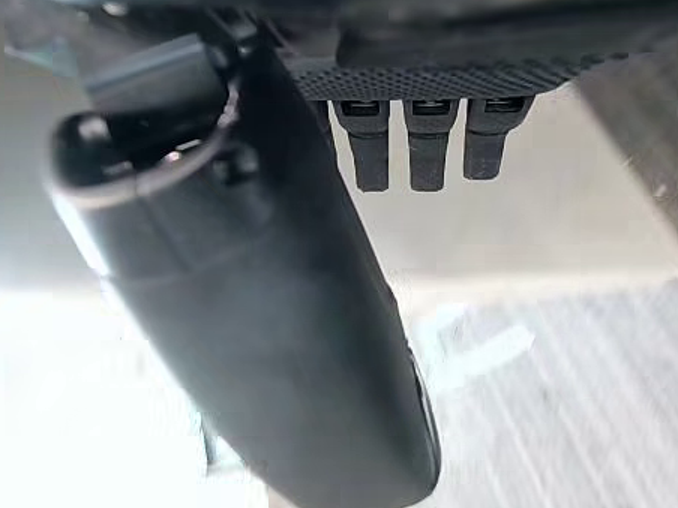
Operator: How far off is the point at 620,453 from whoever took this picture?
Robot: 63.9 centimeters.
Operator: What is the depth value of the point at 314,475?
Robot: 7.3 centimeters.
Operator: From this vantage point, how far off is the point at 504,396?
Robot: 81.3 centimeters.
Operator: Does the point at 636,342 or the point at 189,366 sit farther from the camera?
Robot: The point at 636,342.
Operator: Answer this for the image: the point at 395,325 closer to the camera than the point at 128,230?
Robot: No.
Operator: If I drew a straight line from the point at 395,325 to the point at 620,453, how long would it be?
Robot: 74.8 centimeters.
